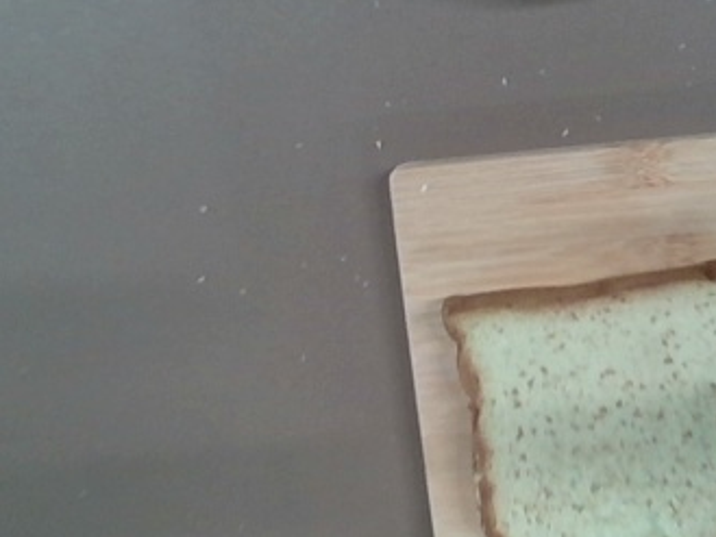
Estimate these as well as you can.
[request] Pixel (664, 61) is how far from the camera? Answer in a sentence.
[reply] Looking through the camera, pixel (664, 61) is about 0.312 m away.
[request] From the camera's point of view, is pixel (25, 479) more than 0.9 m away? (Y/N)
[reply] N
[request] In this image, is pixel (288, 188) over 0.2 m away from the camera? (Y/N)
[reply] Y
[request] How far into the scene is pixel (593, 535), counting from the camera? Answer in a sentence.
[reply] In camera coordinates, pixel (593, 535) has a depth of 0.339 m.
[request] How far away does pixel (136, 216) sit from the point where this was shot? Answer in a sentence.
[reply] The range from the camera to pixel (136, 216) is 0.357 m.
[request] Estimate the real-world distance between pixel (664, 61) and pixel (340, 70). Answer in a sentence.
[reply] Between pixel (664, 61) and pixel (340, 70), the distance is 0.125 m.
